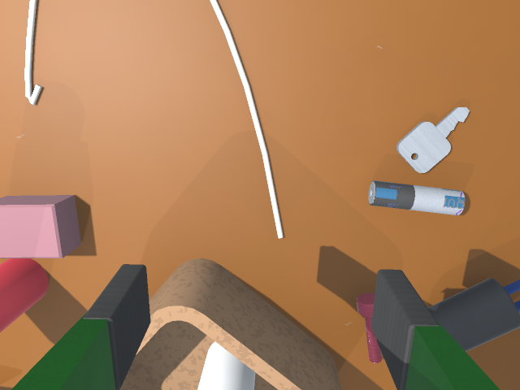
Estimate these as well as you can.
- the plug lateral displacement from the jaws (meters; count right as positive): 0.124
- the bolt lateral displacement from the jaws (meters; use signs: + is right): 0.062
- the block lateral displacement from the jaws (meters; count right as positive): -0.125
